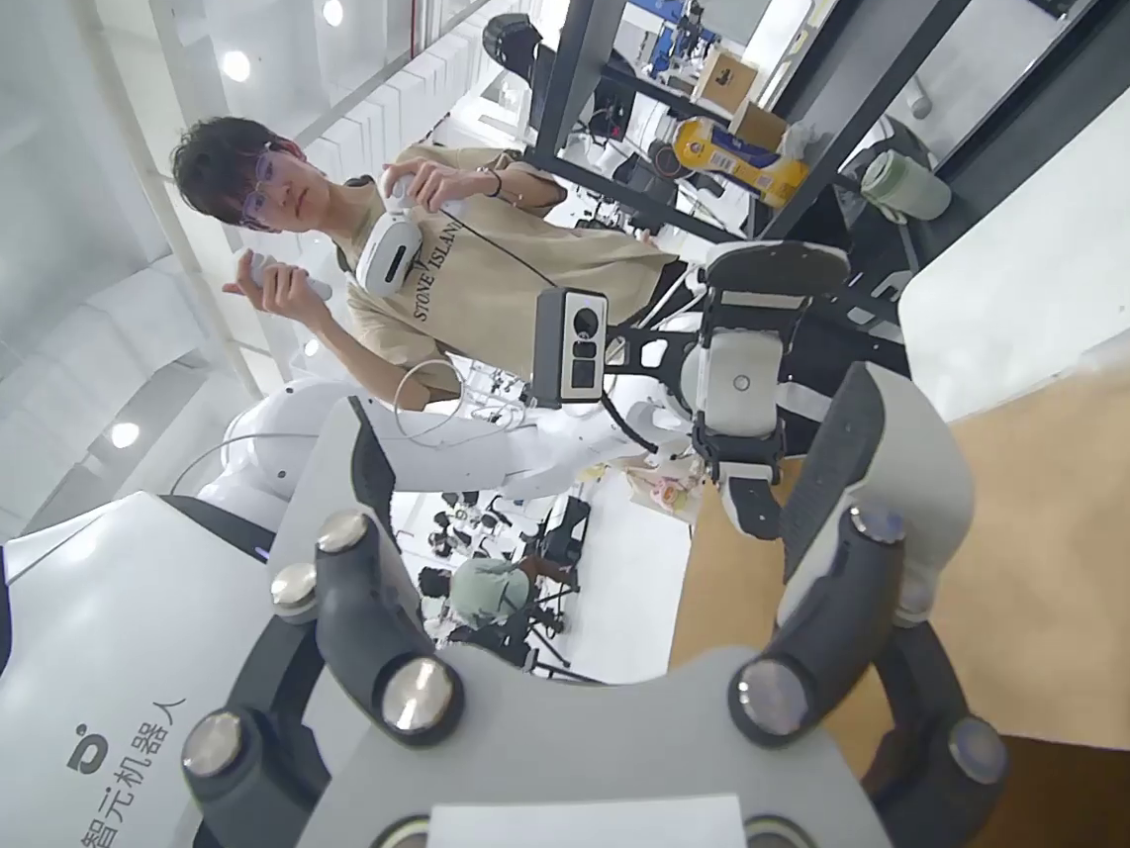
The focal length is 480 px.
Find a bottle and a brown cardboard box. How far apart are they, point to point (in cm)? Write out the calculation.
Bottle: at (701, 143), depth ≈ 61.0 cm
Brown cardboard box: at (727, 78), depth ≈ 146.8 cm
Offset across the image ≈ 65.9 cm
Depth offset = 146.8 − 61.0 = 85.8 cm
Distance = √(offset across the image² + depth offset²) = √(65.9² + 85.8²) = 108.2 cm
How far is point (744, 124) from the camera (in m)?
0.716
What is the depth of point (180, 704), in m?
0.251
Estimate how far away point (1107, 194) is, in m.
0.323
